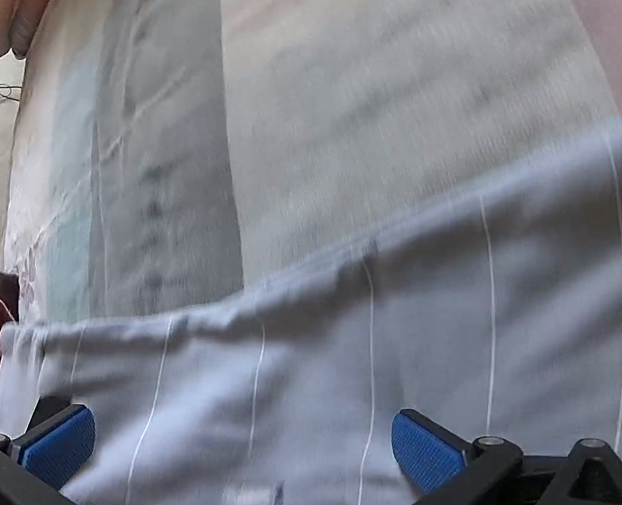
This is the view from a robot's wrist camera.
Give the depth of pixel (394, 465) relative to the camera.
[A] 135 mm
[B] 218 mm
A
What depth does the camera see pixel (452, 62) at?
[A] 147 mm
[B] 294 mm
A
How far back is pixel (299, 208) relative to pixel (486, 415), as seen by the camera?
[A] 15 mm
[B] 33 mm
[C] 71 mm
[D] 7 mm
C
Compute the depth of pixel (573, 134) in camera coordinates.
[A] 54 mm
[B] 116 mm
B
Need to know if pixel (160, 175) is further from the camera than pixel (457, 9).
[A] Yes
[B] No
A
